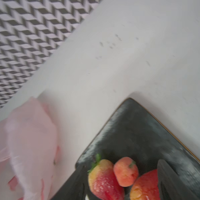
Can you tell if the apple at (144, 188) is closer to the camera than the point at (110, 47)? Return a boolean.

true

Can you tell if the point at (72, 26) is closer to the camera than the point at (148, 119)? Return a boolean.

false

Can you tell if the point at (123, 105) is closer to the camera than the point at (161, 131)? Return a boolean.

false

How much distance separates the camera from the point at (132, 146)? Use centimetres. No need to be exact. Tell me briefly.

Around 20 centimetres.

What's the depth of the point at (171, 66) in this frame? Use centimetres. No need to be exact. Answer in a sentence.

The depth is 20 centimetres.

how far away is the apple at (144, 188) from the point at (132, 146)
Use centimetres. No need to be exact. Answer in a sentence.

It comes to 6 centimetres.

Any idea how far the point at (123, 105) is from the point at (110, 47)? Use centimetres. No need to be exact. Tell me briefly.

Approximately 16 centimetres.

